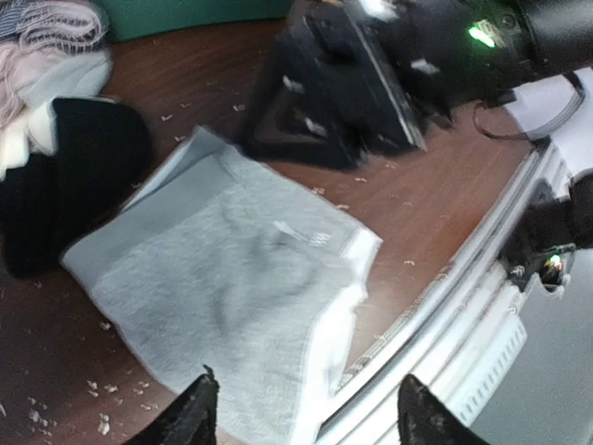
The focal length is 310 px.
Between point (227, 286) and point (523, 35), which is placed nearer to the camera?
point (523, 35)

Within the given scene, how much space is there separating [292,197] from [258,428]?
0.631 ft

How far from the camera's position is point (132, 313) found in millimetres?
186

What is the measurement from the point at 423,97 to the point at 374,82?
3.0 cm

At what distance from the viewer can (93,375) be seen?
184 mm

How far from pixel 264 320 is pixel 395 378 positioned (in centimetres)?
13.7

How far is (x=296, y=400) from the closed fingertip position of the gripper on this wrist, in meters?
0.148

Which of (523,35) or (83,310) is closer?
(523,35)

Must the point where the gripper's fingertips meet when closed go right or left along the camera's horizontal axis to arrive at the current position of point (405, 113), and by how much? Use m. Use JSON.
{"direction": "right", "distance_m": 0.033}

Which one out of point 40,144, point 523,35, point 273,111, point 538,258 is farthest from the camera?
point 538,258

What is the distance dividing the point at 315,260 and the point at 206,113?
0.529ft

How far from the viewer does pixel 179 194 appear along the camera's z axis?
23.3cm

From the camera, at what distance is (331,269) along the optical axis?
0.846 ft

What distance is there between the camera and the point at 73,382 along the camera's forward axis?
17.7 cm

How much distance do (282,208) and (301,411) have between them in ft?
0.546

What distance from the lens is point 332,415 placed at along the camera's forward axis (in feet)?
0.805

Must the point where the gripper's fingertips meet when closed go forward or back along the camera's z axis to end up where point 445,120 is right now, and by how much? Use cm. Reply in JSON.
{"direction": "forward", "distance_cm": 2.6}

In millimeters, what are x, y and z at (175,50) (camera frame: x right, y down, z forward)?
(-130, -181, 258)

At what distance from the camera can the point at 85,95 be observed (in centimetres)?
20.0

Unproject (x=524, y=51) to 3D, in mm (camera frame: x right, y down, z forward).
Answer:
(81, -66, 82)

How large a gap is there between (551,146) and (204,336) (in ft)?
2.028

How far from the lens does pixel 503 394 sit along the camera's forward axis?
28.8 cm

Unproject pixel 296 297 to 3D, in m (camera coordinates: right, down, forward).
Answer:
(-0.007, 0.052, 0.242)

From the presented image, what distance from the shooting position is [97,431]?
0.173 meters

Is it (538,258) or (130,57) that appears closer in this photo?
(130,57)

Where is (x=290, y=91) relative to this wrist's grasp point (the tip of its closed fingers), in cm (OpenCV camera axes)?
(-0.7, -11.1, 2.9)

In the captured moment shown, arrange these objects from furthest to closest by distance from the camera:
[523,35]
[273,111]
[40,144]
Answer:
[40,144], [273,111], [523,35]
